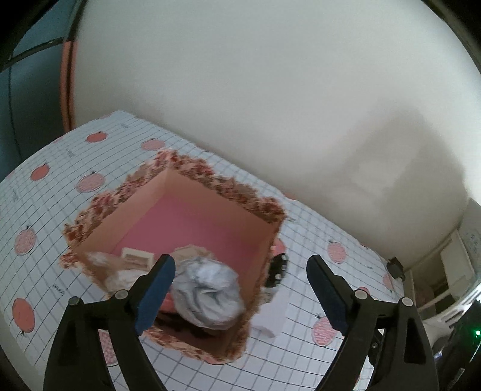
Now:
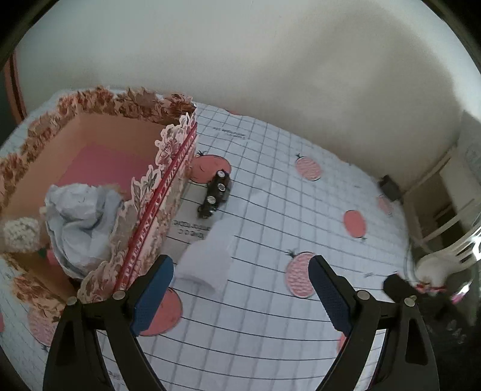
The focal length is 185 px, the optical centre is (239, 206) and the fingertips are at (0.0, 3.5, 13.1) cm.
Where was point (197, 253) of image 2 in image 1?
[265, 312]
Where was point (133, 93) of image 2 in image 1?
[235, 181]
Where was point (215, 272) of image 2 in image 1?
[275, 325]
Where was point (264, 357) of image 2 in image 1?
[291, 383]
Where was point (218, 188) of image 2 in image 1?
[281, 268]
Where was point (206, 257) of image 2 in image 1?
[270, 314]
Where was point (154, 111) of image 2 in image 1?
[249, 201]
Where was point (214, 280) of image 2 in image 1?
[275, 330]
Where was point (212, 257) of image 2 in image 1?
[275, 316]
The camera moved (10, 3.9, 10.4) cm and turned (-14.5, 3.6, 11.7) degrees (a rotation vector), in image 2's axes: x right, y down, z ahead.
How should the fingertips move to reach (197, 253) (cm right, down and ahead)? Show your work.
Same point in image 1: (265, 312)
Lens distortion: too large to triangulate
Depth ≈ 20.1 cm
Right of the camera ≈ -4.8 cm
Down from the camera ≈ 5.4 cm
From the fingertips = (right, down, depth) - fingertips = (-4.8, 5.4, 20.1) - (0.0, 3.5, 13.1) = (-4.8, 1.9, 7.0) cm
Would closing now pinch that exact spot? no
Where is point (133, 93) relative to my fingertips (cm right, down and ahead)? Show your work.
Same point in image 1: (235, 181)
Lens distortion: too large to triangulate
Depth ≈ 18.3 cm
Right of the camera ≈ -14.3 cm
Down from the camera ≈ -15.1 cm
From the fingertips = (right, down, depth) - fingertips = (-14.3, -15.1, 18.3) - (0.0, 3.5, 13.1) = (-14.3, -18.6, 5.2) cm
Would closing now pinch that exact spot? no
